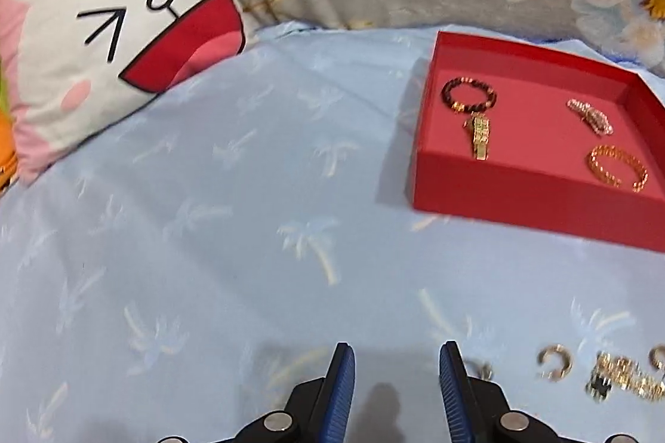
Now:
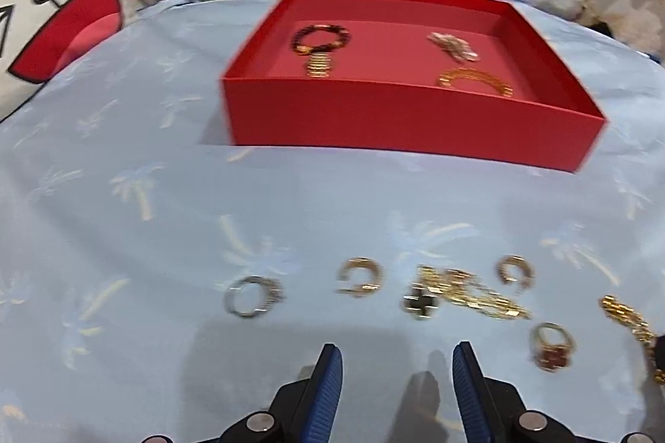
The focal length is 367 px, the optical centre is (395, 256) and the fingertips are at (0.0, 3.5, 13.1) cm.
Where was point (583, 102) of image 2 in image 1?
out of view
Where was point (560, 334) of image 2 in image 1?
out of view
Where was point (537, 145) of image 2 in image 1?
out of view
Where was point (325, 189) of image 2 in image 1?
[509, 271]
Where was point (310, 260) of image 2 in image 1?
[511, 344]
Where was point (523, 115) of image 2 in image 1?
out of view
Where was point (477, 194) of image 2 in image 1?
[630, 283]
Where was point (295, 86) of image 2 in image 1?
[477, 166]
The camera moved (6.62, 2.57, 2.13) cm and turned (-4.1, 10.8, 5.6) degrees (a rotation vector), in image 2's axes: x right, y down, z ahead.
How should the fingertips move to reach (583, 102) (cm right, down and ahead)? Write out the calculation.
Match in image 1: out of view, so can't triangulate
Estimated depth ≈ 22.3 cm
Right of the camera ≈ 13.5 cm
Down from the camera ≈ -11.0 cm
From the fingertips = (right, down, depth) - fingertips = (13.5, -11.0, 22.3) - (0.0, 3.5, 13.1) = (13.5, -14.5, 9.2) cm
Between the fingers? no
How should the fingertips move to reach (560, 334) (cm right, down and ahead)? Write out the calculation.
Match in image 1: out of view, so can't triangulate
Estimated depth ≈ 15.8 cm
Right of the camera ≈ 7.8 cm
Down from the camera ≈ 3.7 cm
From the fingertips = (right, down, depth) - fingertips = (7.8, 3.7, 15.8) - (0.0, 3.5, 13.1) = (7.8, 0.2, 2.7) cm
Between the fingers? no
